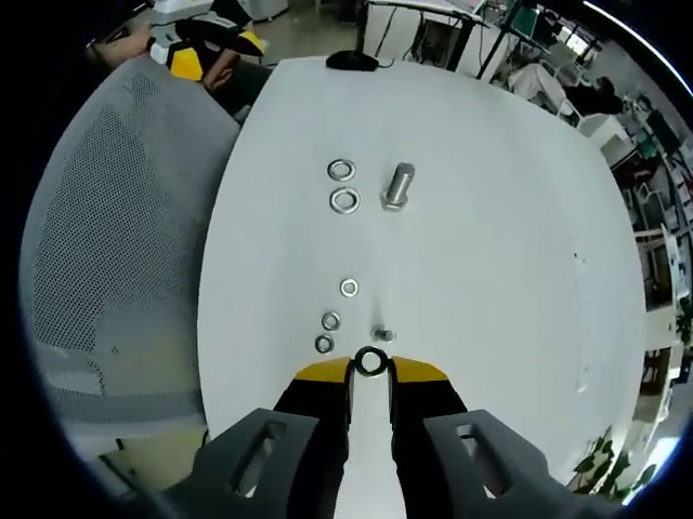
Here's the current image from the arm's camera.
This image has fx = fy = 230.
- If I'm looking through this camera, how far away is the spot at (472, 277)?
- 256 mm
- Tell me the distance from the viewpoint to the spot at (209, 229).
- 245 mm
- What is the depth value of the spot at (265, 190)?
- 266 mm
- Calculate the distance from the spot at (472, 277) to the spot at (466, 362).
- 104 mm
